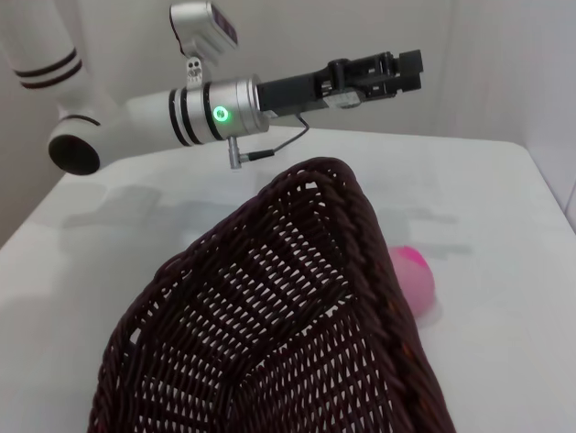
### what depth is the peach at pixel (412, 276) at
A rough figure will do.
Approximately 50 centimetres.

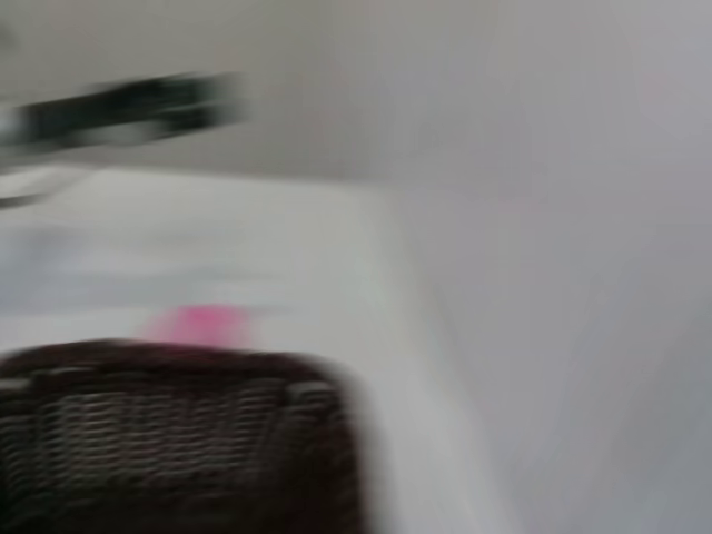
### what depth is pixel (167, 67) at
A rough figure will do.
Approximately 90 centimetres.

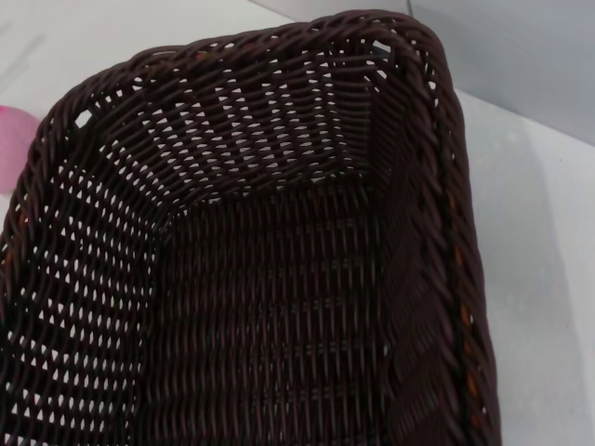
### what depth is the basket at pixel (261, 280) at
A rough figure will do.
Approximately 35 centimetres.

